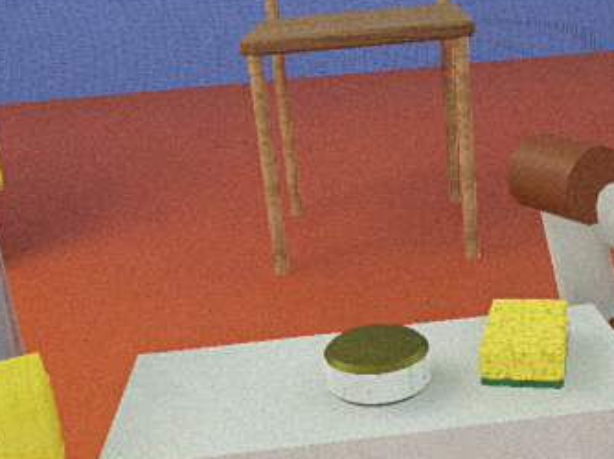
**Would you say the can seen at 377,364 or the surface at 72,458 is farther from the camera?**
the surface at 72,458

**does the sponge seen at 524,344 sit further than 1 m away from the lens
Answer yes or no.**
no

**I wonder if the surface at 368,136 is further away from the camera than the surface at 272,314. Answer yes or no.**
yes

**Depth of the surface at 24,193 from the viewer? Round it.**
2.6 m

